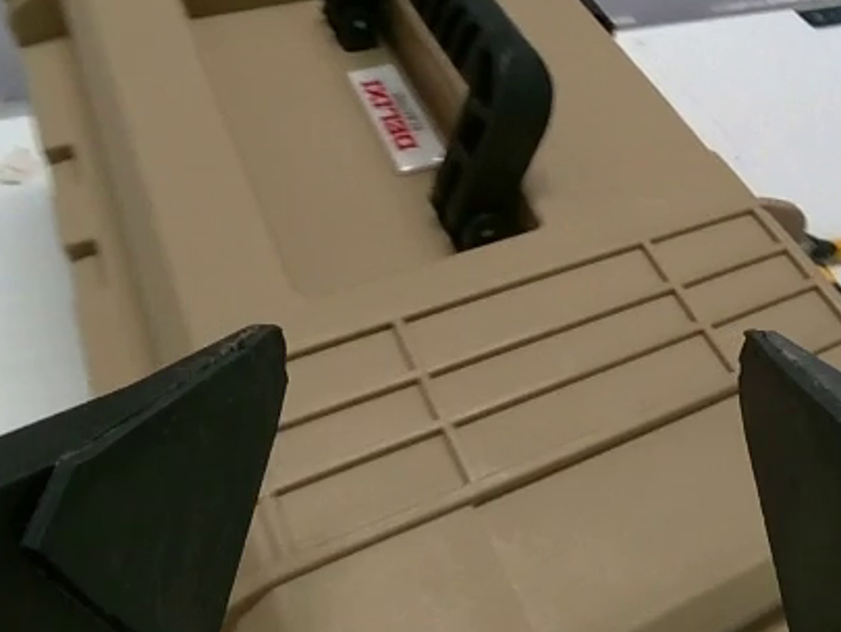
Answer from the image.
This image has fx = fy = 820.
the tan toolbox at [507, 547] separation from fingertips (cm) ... 7
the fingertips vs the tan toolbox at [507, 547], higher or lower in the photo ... higher
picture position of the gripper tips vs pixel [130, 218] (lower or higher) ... lower
